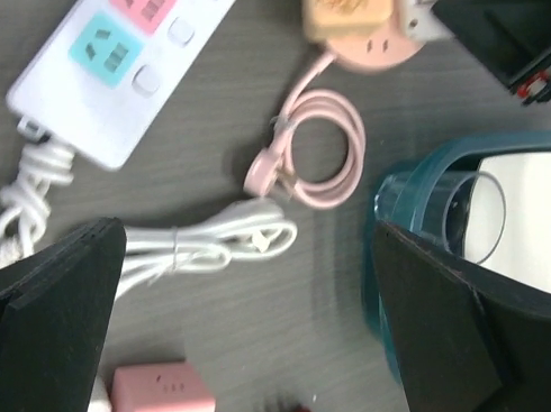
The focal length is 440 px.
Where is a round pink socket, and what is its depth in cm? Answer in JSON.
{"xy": [377, 52], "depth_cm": 34.9}
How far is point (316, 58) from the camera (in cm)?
38.6
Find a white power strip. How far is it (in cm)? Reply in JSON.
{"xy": [110, 66], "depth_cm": 27.5}
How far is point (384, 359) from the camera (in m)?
0.476
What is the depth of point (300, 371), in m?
0.422
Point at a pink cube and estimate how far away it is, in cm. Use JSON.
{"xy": [162, 401], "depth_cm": 29.7}
